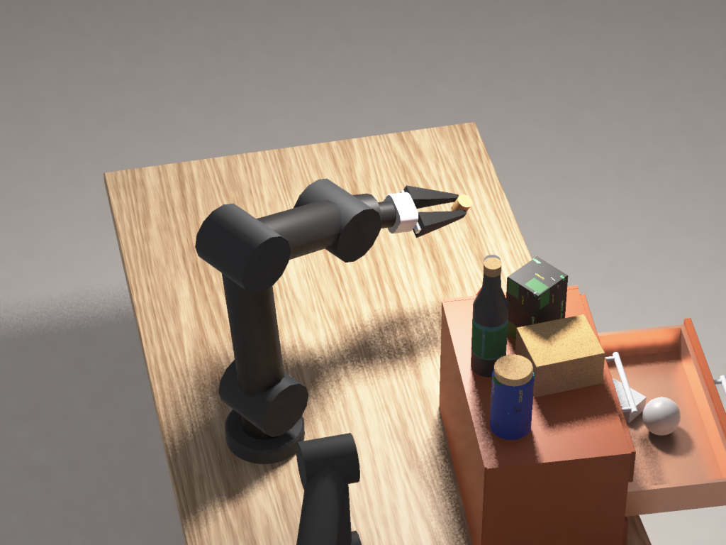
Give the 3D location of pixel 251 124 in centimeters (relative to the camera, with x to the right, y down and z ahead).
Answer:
(-29.5, -39.0, 639.3)

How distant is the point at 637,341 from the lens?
14.410 ft

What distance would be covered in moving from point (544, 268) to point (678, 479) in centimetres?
43.3

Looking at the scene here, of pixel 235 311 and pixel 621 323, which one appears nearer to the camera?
pixel 235 311

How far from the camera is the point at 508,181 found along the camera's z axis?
6.21 metres

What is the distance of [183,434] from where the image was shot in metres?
4.40

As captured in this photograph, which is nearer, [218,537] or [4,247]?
[218,537]

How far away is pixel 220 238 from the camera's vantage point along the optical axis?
4.02m

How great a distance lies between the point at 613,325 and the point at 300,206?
1.73 meters

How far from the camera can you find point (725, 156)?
6.29 metres

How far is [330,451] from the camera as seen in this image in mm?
3891

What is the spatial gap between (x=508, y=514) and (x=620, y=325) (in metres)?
1.81

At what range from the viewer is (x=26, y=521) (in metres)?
5.32

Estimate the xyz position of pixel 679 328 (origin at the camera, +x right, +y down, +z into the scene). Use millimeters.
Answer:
(573, 101, 4386)

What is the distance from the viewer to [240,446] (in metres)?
4.33

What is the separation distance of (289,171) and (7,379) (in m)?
1.07

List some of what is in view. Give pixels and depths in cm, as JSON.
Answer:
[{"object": "box", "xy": [561, 354], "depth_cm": 407.2}, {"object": "bottle", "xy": [489, 321], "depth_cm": 404.8}]
